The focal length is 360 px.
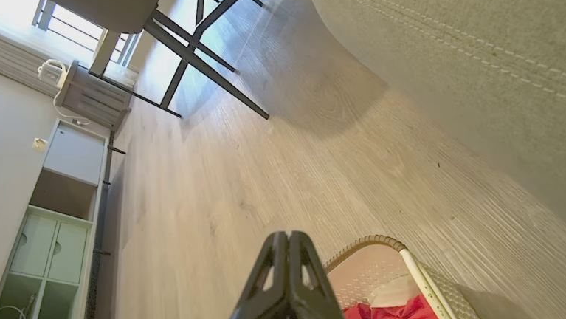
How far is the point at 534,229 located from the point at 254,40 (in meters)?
1.235

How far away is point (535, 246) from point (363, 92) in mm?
468

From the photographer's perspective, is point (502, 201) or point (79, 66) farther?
point (79, 66)

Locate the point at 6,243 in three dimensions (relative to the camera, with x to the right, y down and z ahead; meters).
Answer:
(-1.496, 0.452, 1.926)

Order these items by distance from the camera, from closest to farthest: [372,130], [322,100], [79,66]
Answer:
[372,130]
[322,100]
[79,66]

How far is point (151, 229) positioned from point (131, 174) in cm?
90.0

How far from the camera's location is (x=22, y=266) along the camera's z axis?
5.216 ft

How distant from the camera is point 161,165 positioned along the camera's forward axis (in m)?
1.919

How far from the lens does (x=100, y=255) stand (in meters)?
2.313

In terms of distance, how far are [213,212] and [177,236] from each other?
0.281 m

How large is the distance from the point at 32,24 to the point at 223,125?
2.543m

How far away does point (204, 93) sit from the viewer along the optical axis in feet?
5.732

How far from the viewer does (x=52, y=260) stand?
169.4 centimetres

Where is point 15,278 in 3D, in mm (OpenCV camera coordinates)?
(-1177, 521, 1561)

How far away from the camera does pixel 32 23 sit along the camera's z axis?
2.946 metres

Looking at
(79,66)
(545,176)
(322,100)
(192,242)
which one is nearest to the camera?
(545,176)

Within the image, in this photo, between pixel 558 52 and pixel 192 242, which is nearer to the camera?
pixel 558 52

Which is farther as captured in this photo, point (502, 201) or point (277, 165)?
point (277, 165)

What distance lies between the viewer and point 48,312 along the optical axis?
67.15 inches

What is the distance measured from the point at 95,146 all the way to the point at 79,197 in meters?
0.467

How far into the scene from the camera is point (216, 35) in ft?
6.344

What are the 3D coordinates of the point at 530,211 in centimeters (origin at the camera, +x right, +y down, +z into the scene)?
(31.0, 6.5, 44.8)

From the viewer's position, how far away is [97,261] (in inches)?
89.14
